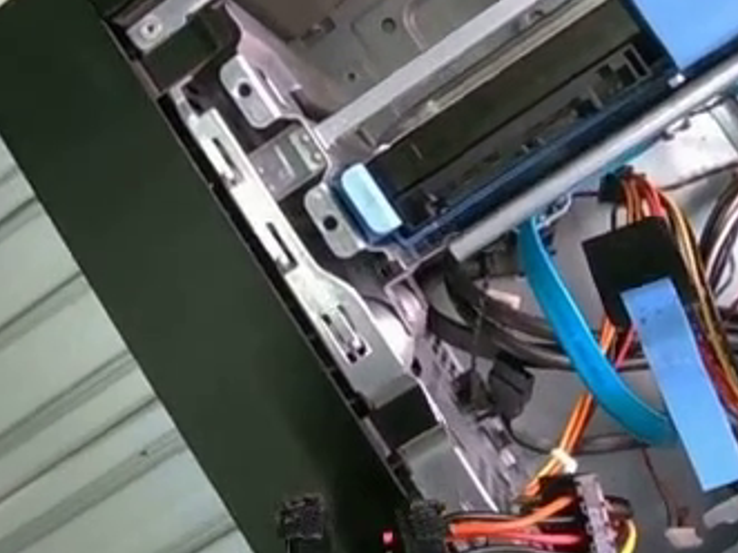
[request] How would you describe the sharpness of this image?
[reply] The image is somewhat soft, with fine details appearing slightly blurred.
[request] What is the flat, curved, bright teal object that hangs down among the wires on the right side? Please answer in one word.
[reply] Cable
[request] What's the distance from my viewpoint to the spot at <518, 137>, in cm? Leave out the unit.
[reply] 19.7
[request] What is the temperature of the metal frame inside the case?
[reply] The temperature of the metal frame cannot be determined from the photo.
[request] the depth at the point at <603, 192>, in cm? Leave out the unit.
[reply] 33.1
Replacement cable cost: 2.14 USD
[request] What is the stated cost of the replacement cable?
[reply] The stated cost of the replacement cable is 2.14 USD.
